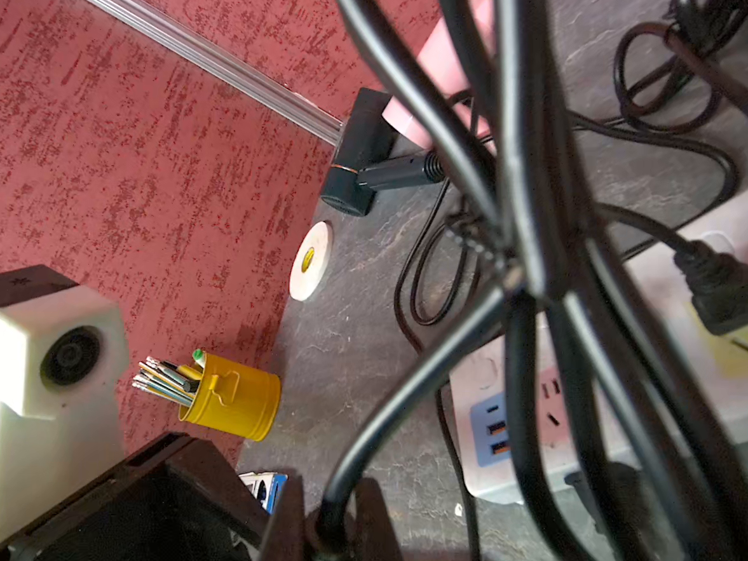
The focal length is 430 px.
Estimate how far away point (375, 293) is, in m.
0.479
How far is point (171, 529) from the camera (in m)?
0.170
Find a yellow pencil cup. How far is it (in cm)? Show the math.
Position in the image: (234, 406)
Edge pixels: (199, 388), (275, 412)
Apparent size = sqrt((275 - 199)^2 + (412 - 388)^2) = 80 px
Actual size ≈ 11.1 cm
Depth = focal length * actual size / apparent size = 430 * 11.1 / 80 = 59.7 cm
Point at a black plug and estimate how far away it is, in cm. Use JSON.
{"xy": [738, 292], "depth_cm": 15.4}
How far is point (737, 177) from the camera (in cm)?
20.7
